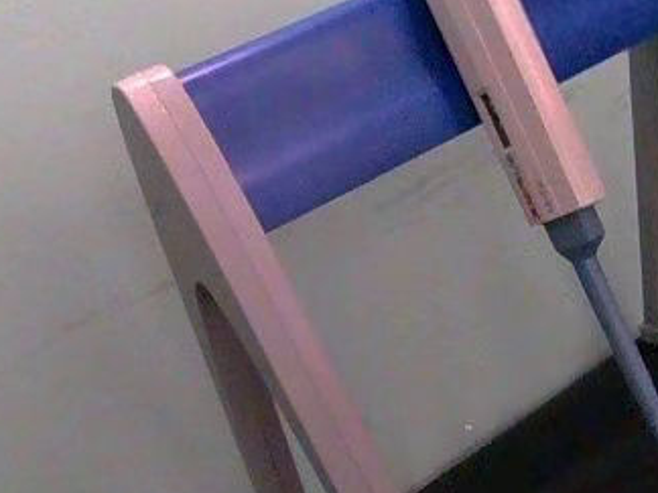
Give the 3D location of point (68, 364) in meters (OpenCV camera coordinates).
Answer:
(-0.125, 0.056, 0.371)

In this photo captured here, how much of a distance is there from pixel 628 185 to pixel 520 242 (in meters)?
0.078

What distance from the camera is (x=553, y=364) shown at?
19.25 inches

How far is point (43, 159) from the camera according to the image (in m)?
0.354

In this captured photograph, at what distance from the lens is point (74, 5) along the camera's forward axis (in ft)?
1.149

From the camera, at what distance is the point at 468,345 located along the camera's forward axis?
1.515 ft

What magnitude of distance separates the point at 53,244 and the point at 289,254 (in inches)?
4.62

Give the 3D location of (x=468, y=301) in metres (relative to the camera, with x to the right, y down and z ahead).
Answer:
(0.076, 0.031, 0.458)

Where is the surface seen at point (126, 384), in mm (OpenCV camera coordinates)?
(-100, 68, 385)

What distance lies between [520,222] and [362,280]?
103mm

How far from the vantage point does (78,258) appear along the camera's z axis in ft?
1.200

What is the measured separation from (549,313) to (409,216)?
11.3cm

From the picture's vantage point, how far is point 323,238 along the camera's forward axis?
415mm

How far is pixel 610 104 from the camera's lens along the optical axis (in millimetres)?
478

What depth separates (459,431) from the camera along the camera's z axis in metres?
0.466

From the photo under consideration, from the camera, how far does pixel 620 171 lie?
48.9 cm
